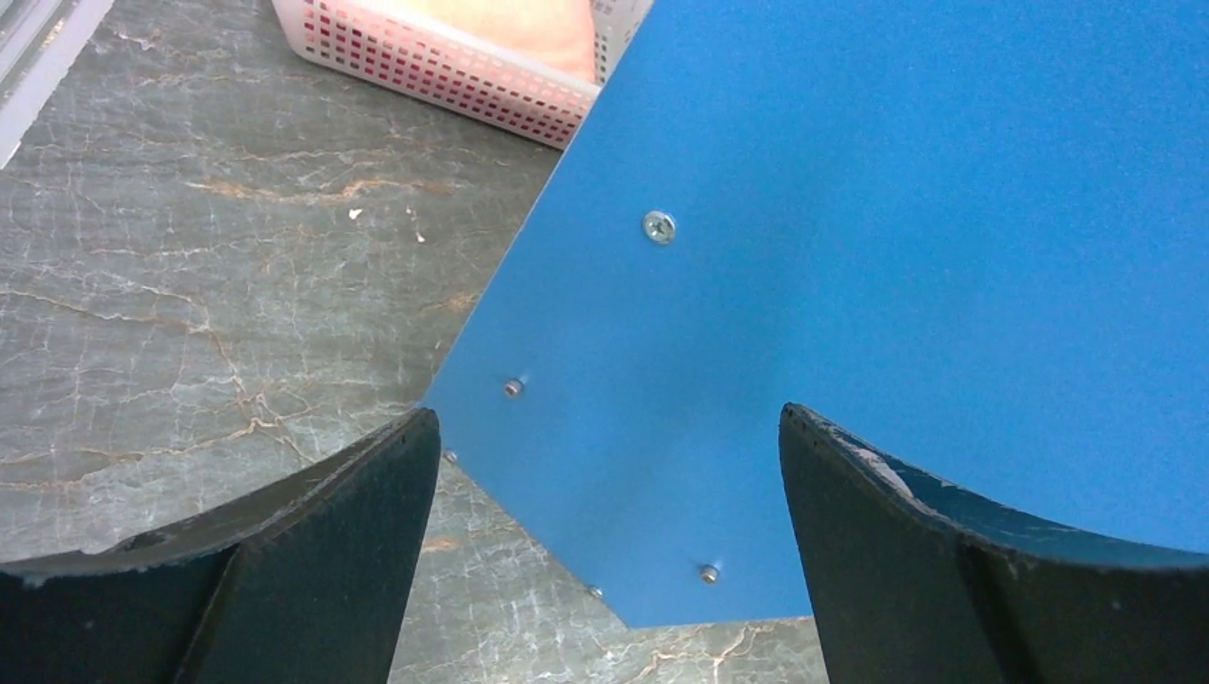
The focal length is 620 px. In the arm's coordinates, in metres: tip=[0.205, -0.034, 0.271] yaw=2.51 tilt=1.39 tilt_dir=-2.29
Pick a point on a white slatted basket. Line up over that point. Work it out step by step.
White slatted basket: at (358, 36)
Where the gripper would land: (417, 566)
Offset right in the image ≈ -0.101 m
Offset up in the image ≈ 0.343 m
Image right, in the arm's axes = (cos(yaw), sin(yaw)) = (cos(2.51), sin(2.51)) = (-0.807, 0.590)
Image up, in the arm's axes = (-sin(yaw), cos(yaw)) = (-0.590, -0.807)
Move = offset right × image right + offset up × image up = -0.101 × (-0.807, 0.590) + 0.343 × (-0.590, -0.807) = (-0.121, -0.336) m
Target = tip + move = (0.205, -0.034) + (-0.121, -0.336) = (0.084, -0.370) m
Distance to move = √((-0.121)² + (-0.336)²) = 0.357 m
Lined up before the move (within 0.02 m)? 0.357 ≥ 0.02, so no
